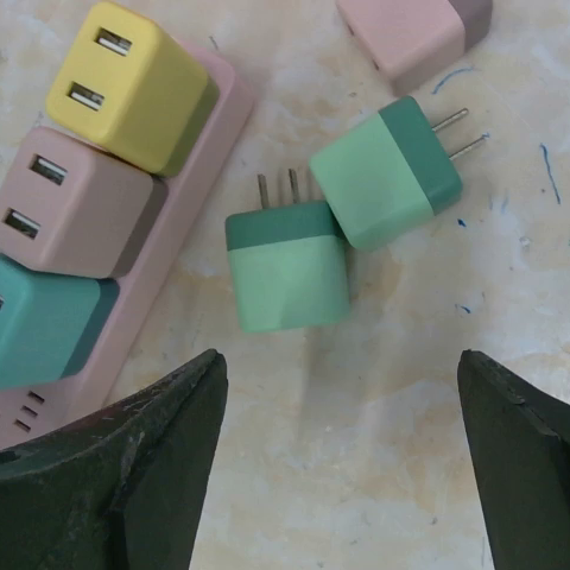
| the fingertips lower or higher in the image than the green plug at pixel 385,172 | lower |
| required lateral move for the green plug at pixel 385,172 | right |
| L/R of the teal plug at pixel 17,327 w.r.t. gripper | left |
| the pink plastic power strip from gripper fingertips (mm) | 150 |
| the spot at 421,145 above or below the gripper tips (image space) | above |
